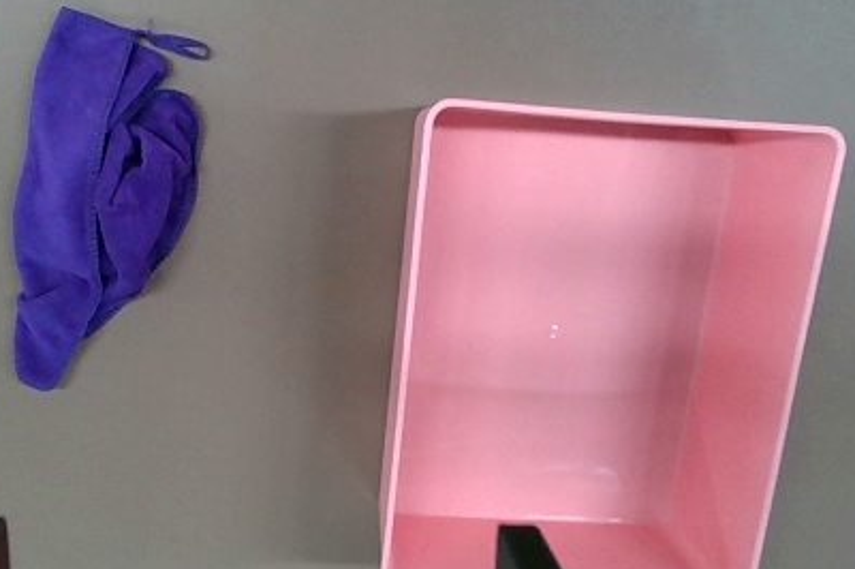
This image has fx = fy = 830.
How should I move, left or right, to get my gripper in line with the cloth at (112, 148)? It's left for the cloth.
please estimate depth for the cloth It's about 20.6 inches away.
